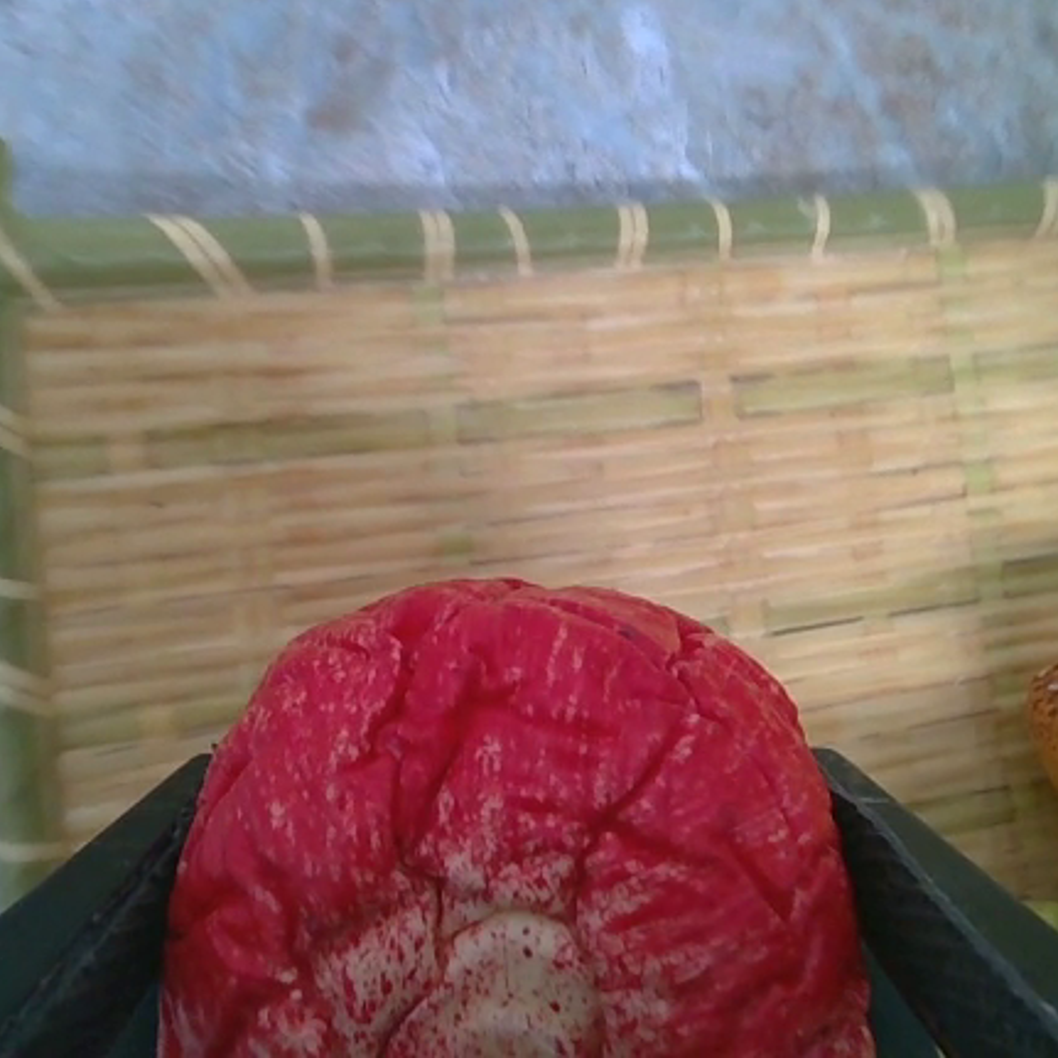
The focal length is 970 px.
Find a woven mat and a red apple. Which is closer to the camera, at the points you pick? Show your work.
Woven mat: pixel (455, 445), depth ≈ 13.6 cm
Red apple: pixel (516, 764), depth ≈ 7.2 cm
Compare the depths: 7.2 < 13.6
Closer: red apple
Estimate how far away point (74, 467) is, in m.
0.118
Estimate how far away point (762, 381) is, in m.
0.147
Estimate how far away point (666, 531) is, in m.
0.143
